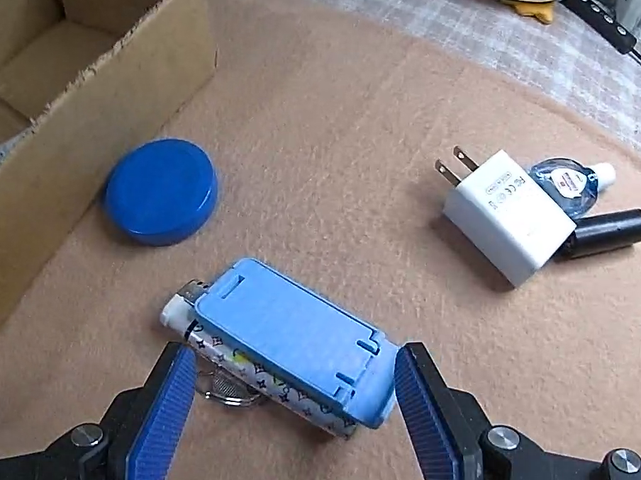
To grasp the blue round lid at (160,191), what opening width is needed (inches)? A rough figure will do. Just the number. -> 2
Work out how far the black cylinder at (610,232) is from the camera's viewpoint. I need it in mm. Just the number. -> 159
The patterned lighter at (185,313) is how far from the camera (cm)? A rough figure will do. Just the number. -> 16
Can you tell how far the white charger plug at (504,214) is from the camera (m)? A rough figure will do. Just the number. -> 0.16
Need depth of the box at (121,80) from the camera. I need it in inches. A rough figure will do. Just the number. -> 6
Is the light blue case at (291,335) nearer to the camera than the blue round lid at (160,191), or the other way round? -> light blue case
